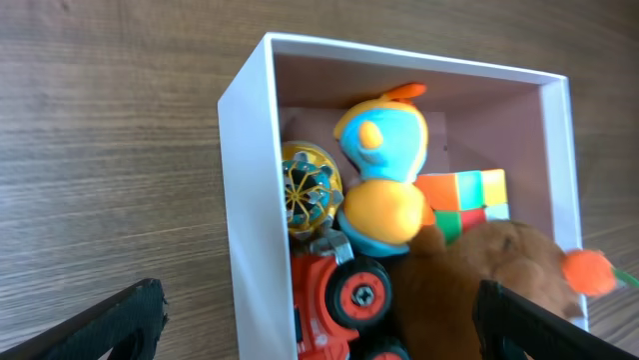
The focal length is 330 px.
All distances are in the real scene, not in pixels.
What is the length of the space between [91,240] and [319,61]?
139 millimetres

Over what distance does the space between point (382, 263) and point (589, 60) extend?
40.6 cm

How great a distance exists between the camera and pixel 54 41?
0.155 meters

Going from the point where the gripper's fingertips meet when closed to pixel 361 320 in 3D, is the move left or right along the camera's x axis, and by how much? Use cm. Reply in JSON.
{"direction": "right", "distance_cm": 2.0}

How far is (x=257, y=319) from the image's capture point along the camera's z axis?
0.472 ft

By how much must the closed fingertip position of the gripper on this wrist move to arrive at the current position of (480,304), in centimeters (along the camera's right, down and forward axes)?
(4.7, 0.2, -0.3)

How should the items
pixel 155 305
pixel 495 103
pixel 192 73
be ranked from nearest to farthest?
pixel 155 305, pixel 192 73, pixel 495 103

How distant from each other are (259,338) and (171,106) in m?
0.128

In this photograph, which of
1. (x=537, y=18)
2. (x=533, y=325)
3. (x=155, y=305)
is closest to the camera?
(x=533, y=325)

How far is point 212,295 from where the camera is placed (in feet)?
0.598

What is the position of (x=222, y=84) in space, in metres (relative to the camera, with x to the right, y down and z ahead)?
(-0.058, -0.057, 0.190)

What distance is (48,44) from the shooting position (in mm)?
154

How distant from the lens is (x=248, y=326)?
16.2 centimetres

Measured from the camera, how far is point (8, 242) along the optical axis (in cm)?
14.4

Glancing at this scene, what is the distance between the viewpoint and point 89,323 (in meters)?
0.066

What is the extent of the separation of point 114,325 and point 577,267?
0.639ft

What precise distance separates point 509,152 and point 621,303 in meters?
0.356

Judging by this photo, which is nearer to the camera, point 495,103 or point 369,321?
point 369,321

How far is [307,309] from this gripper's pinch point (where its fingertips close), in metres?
0.063

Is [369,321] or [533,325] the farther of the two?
[369,321]

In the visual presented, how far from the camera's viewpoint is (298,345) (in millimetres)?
155

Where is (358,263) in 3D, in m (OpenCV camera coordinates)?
(0.018, 0.039, 0.153)

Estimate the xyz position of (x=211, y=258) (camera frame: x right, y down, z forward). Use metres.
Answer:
(-0.062, 0.044, 0.183)

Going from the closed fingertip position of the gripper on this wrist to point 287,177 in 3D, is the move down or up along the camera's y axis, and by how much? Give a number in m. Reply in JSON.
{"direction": "up", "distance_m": 0.035}

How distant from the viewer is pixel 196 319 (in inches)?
7.00

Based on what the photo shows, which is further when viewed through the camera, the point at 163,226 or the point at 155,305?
the point at 163,226

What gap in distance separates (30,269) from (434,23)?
0.315m
